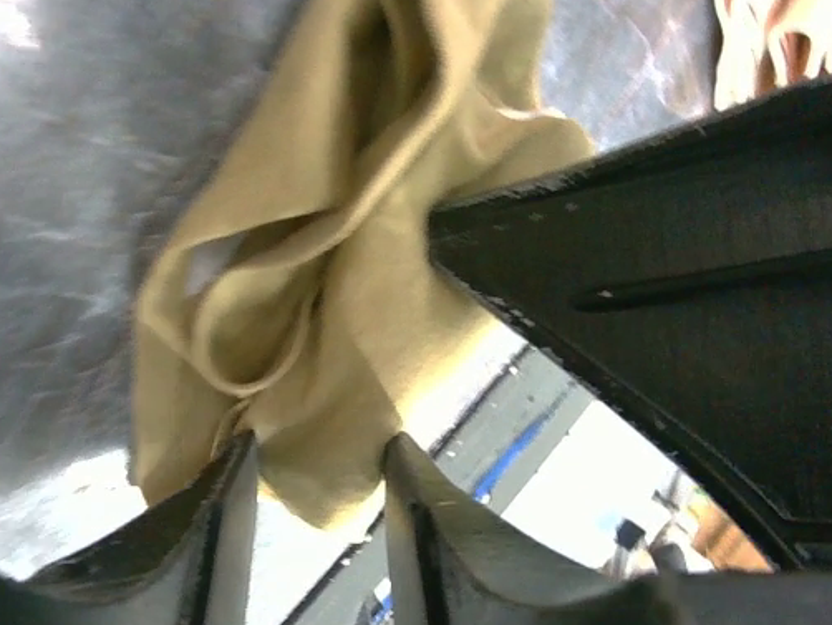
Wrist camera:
the olive fabric at pixel (300,322) approach depth from the gripper tips:
1 cm
